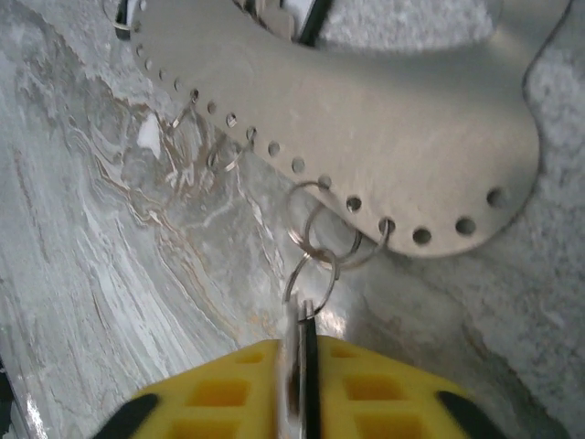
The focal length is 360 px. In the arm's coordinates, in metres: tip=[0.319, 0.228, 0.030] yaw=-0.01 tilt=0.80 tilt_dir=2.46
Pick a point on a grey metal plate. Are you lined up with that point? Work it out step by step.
Grey metal plate: at (415, 134)
Spot straight below the gripper: (328, 341)
Error right in the image: about 0.028 m
Error up in the image: about 0.055 m
Image right, in the arm's axes = (cos(yaw), sin(yaw)) = (cos(-0.01), sin(-0.01)) = (1.000, -0.010)
Image up, in the arm's axes = (-sin(yaw), cos(yaw)) = (0.010, 1.000)
Move = error right * image right + error up * image up = 0.028 * (1.000, -0.010) + 0.055 * (0.010, 1.000) = (0.029, 0.055) m
New position = tip + move = (0.319, 0.228) + (0.029, 0.055) = (0.348, 0.283) m
Distance to move = sqrt(0.029^2 + 0.055^2) = 0.062 m
Lined up (within 0.02 m)? 0.062 >= 0.02, so no
